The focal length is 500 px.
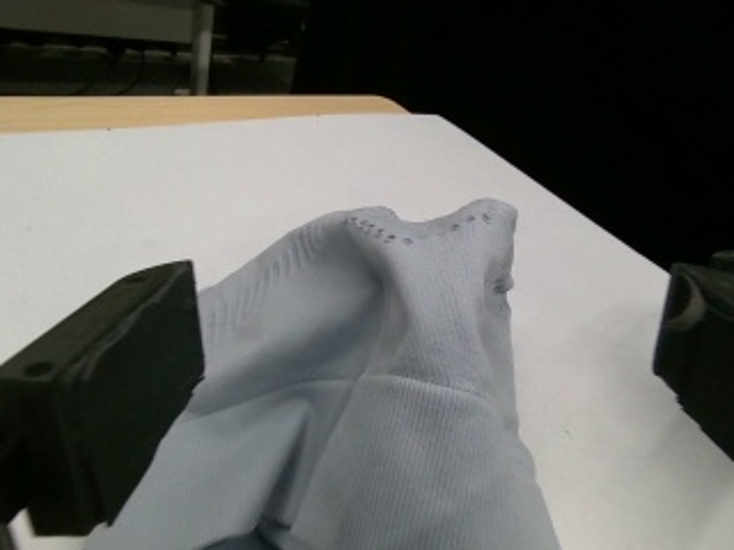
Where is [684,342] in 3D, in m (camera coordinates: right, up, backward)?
(0.055, -0.012, -0.083)

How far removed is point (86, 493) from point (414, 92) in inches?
56.87

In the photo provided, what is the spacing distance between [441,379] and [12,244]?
0.851 feet

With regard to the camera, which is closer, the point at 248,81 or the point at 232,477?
the point at 232,477

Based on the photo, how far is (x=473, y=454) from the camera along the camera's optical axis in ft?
0.444

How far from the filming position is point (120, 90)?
181.7cm

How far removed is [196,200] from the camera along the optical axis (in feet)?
1.170

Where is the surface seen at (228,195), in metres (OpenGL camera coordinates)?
(-0.101, 0.058, -0.371)

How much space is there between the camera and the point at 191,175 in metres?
0.378

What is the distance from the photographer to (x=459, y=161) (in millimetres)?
550

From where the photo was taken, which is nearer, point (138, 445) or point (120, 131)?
point (138, 445)

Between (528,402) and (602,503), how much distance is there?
0.216ft

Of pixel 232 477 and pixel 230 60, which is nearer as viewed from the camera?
pixel 232 477

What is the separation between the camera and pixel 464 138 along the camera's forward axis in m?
0.607

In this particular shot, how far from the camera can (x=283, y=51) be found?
8.149 ft

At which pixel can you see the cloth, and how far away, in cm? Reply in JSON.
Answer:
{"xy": [391, 344], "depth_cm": 15.6}

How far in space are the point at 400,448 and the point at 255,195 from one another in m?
0.282

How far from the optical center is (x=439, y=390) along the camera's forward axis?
0.458 ft
